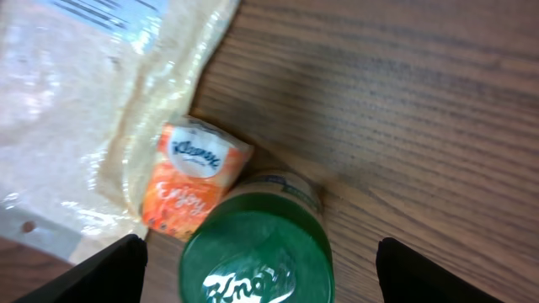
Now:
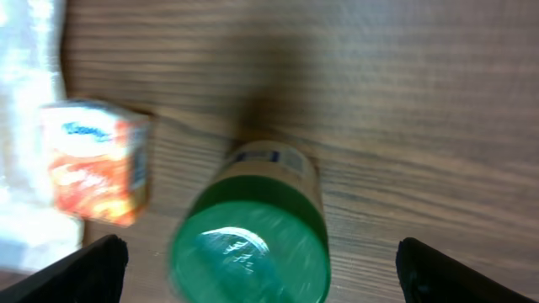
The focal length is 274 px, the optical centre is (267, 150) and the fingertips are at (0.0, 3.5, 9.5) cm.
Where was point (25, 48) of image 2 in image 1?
[182, 62]
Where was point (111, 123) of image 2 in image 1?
[222, 150]
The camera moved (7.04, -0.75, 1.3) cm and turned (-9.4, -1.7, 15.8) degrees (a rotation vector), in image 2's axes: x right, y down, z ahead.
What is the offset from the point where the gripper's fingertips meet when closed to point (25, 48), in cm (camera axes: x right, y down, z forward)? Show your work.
In image 1: (182, 62)
Lens distortion: small
Without the rotation = (182, 62) rotated by (9.4, 1.7, -15.8) degrees = (158, 39)
Shift in x = 158 - 25 = 133 px
Pixels from centre = 158 - 267 = -109 px
Depth = (focal length * move right - pixels from centre * move ahead) / shift = (274 * 7.04 - (-109) * 1.3) / 133 = (1928.96 - (-141.7)) / 133 = 2070.66 / 133 = 15.6 cm
Right of the camera ~ -13.9 cm
Down from the camera ~ -5.9 cm
From the fingertips = (right, down, depth) - fingertips = (-13.9, -5.9, 15.6) - (0.0, 3.5, 9.5) = (-13.9, -9.4, 6.1) cm
Between the fingers? no
